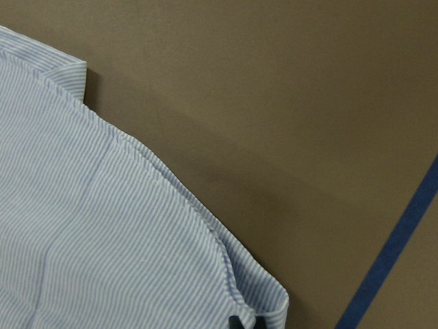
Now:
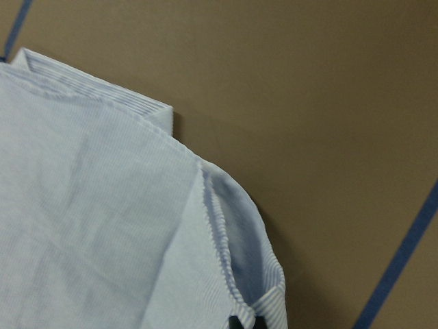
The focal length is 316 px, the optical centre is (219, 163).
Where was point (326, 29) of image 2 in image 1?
out of view
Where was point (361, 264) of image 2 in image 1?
[331, 276]
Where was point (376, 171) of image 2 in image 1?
[352, 156]
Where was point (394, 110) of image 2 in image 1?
[376, 79]
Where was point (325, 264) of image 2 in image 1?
[286, 274]
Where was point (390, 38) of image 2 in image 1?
out of view
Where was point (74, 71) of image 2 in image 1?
out of view
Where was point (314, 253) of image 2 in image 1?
[272, 261]
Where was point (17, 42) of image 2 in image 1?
out of view
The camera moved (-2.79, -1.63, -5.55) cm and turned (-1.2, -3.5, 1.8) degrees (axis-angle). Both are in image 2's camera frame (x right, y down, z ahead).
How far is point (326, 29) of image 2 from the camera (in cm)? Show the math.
Same point in image 1: out of view, so can't triangulate
Depth by eye ≈ 24.6 cm
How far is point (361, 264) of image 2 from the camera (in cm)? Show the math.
Same point in image 1: (331, 276)
Lens distortion: small
With the camera's turn undone = (331, 276) rotated by (1.2, 3.5, -1.8) degrees = (356, 267)
Disparity in x = 356 − 361 = -5 px, too small to triangulate
Depth by eye ≈ 23.6 cm
